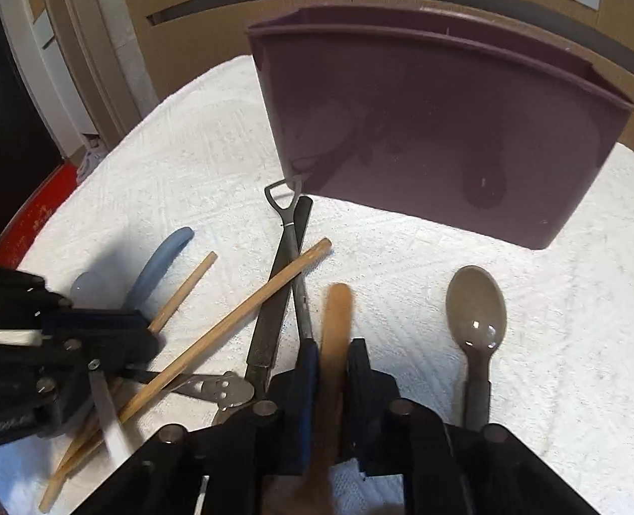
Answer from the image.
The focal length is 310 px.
Question: Please tell me whether the spot at pixel (214, 32) or the wooden-handled utensil at (337, 323) is farther from the camera.
Answer: That would be the spot at pixel (214, 32).

Question: depth of the dark knife at (274, 317)
Answer: I'd say 0.144 meters.

Question: Need to know the nearer one: the spot at pixel (289, 469) or the spot at pixel (300, 282).
Answer: The spot at pixel (289, 469) sits closer.

Question: Which is nearer in depth, the spot at pixel (205, 300) or the spot at pixel (501, 154)?
Answer: It's the spot at pixel (501, 154).

Question: How distant is the dark knife at (274, 317) from the wooden-handled utensil at (337, 323)?
Answer: Somewhere around 0.032 meters.

Question: Can you tell if the spot at pixel (301, 483) is more than 0.049 meters away from the camera?
Answer: Yes.

Question: What is the distance between the camera and the spot at pixel (523, 182)?
Answer: The spot at pixel (523, 182) sits about 0.121 meters away.

